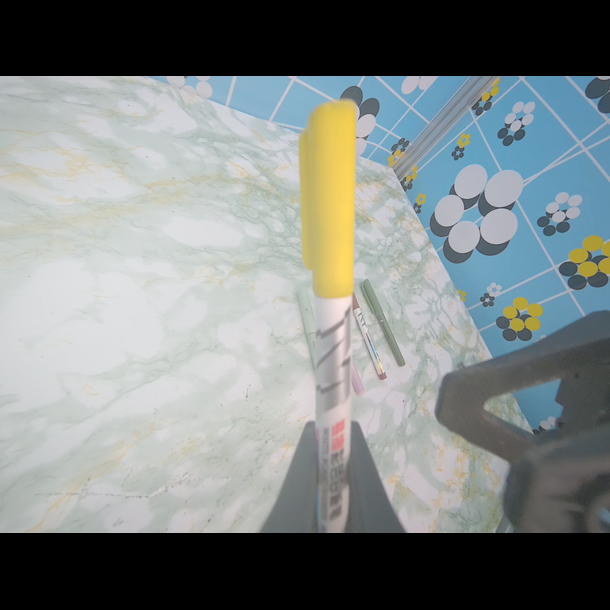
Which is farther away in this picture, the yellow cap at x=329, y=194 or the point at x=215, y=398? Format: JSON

{"value": "point at x=215, y=398"}

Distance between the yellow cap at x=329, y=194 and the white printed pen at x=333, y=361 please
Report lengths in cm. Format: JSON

{"value_cm": 3.6}

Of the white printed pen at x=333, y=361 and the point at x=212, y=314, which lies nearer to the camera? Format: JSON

{"value": "white printed pen at x=333, y=361"}

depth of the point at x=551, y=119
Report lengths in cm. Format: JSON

{"value_cm": 47.8}

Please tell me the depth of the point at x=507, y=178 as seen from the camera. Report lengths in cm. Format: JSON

{"value_cm": 54.5}

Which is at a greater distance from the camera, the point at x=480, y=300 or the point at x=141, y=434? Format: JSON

{"value": "point at x=480, y=300"}

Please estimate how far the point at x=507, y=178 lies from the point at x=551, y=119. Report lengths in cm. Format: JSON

{"value_cm": 12.4}

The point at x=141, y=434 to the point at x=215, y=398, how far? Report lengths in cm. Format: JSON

{"value_cm": 5.6}

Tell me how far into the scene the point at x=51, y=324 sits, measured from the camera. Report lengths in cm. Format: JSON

{"value_cm": 21.0}

